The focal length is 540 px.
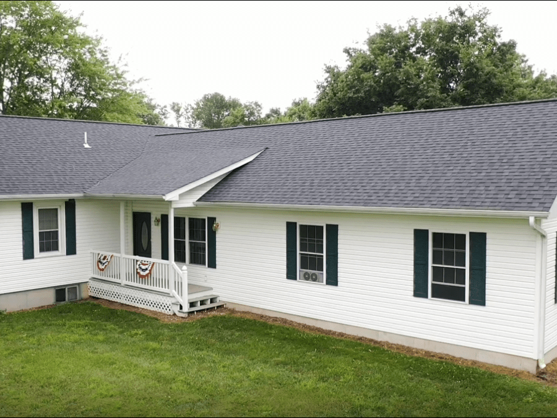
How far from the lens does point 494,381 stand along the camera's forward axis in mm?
8893

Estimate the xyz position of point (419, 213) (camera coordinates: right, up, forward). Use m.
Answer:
(2.62, -0.08, 10.18)

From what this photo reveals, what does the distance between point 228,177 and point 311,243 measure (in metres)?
3.31

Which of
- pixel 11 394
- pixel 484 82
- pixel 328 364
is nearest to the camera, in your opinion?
pixel 11 394

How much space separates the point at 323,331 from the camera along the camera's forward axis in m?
11.9

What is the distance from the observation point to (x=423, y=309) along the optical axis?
34.6 ft

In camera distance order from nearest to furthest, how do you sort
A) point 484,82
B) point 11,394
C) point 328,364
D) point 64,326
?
point 11,394
point 328,364
point 64,326
point 484,82

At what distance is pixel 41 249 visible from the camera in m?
14.4

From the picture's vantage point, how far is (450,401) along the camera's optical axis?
8.02 metres

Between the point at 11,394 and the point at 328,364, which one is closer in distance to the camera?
the point at 11,394

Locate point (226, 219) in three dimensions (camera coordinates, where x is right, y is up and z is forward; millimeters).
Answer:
(-1325, -266, 13718)

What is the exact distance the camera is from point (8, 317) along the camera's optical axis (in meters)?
13.0

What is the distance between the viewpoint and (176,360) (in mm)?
9741

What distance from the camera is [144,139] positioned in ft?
64.6

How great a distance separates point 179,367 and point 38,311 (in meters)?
6.21

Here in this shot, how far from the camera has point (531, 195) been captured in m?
9.30

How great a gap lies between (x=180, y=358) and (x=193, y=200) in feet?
15.7

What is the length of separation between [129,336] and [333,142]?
7.00m

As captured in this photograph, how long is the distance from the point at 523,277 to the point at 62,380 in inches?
309

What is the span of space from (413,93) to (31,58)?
23.2 meters

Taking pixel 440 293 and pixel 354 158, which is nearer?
pixel 440 293

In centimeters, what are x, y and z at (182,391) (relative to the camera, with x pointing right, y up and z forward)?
(-146, -278, 828)

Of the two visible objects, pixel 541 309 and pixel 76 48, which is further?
pixel 76 48
